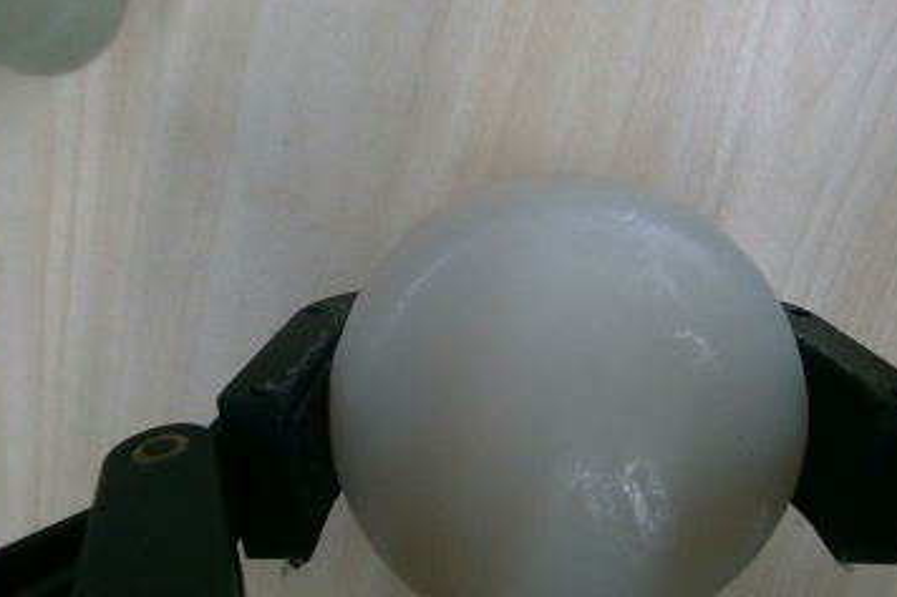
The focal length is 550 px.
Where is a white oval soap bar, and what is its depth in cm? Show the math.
Location: (570, 381)
Opposite edges: (333, 389), (802, 389)
Apparent size = 802 - 333 = 469 px
Real size ~ 6.3 cm
Distance = focal length * real size / apparent size = 550 * 6.3 / 469 = 7.4 cm
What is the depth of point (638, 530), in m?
0.068
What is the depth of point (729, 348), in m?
0.069
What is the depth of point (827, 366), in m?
0.075
